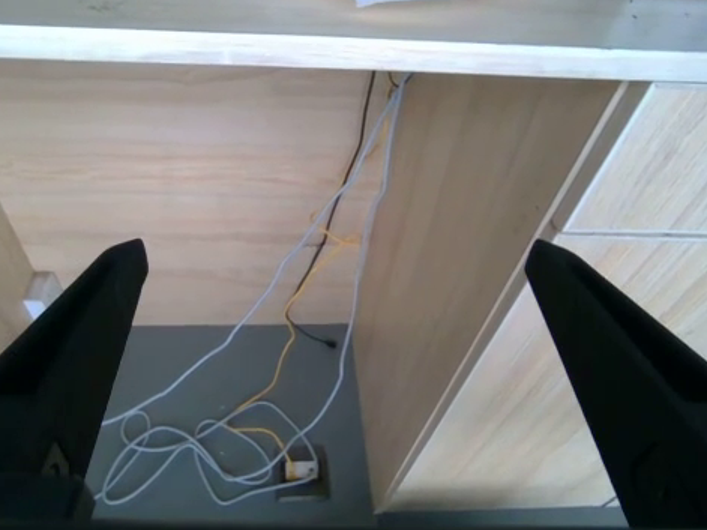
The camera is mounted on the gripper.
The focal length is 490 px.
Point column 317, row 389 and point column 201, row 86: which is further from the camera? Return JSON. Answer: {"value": "point column 317, row 389"}
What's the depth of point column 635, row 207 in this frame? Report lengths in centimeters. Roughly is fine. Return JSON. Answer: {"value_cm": 36}
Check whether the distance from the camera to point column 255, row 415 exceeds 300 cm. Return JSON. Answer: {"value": false}
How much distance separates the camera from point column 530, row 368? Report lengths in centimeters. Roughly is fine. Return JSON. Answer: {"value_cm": 57}
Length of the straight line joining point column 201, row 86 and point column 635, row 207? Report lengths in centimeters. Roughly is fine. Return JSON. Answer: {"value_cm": 70}
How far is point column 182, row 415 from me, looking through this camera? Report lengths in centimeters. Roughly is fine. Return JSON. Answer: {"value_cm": 114}
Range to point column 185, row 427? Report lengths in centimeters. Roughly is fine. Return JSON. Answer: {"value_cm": 113}
